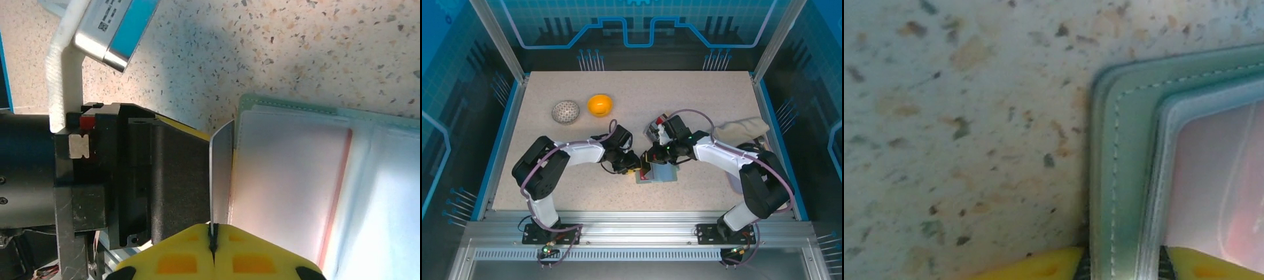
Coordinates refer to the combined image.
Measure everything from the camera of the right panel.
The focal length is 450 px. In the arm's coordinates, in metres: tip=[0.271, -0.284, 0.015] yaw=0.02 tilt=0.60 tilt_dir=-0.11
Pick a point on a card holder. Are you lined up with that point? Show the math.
Card holder: at (1115, 175)
Going straight down, the gripper lands at: (1124, 269)
Offset right in the image ~ -0.001 m
Offset up in the image ~ 0.025 m
Image right, in the arm's axes = (cos(yaw), sin(yaw)) = (cos(0.02), sin(0.02)) = (1.000, 0.020)
Image up, in the arm's axes = (-sin(yaw), cos(yaw)) = (-0.020, 1.000)
Move = offset right * image right + offset up * image up = -0.001 * (1.000, 0.020) + 0.025 * (-0.020, 1.000) = (-0.002, 0.025) m
Target = tip + move = (0.271, -0.284) + (-0.002, 0.025) = (0.269, -0.259) m
Length of the move = sqrt((-0.002)**2 + 0.025**2) = 0.025 m
Lined up (within 0.02 m)? 0.025 >= 0.02, so no
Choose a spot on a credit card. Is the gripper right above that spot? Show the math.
Credit card: at (1256, 186)
Going straight down, the gripper lands at: (1124, 269)
Offset right in the image ~ 0.035 m
Offset up in the image ~ 0.007 m
Image right, in the arm's axes = (cos(yaw), sin(yaw)) = (cos(0.02), sin(0.02)) = (1.000, 0.020)
Image up, in the arm's axes = (-sin(yaw), cos(yaw)) = (-0.020, 1.000)
Move = offset right * image right + offset up * image up = 0.035 * (1.000, 0.020) + 0.007 * (-0.020, 1.000) = (0.035, 0.008) m
Target = tip + move = (0.271, -0.284) + (0.035, 0.008) = (0.306, -0.276) m
Length of the move = sqrt(0.035**2 + 0.008**2) = 0.036 m
Lined up (within 0.02 m)? 0.036 >= 0.02, so no
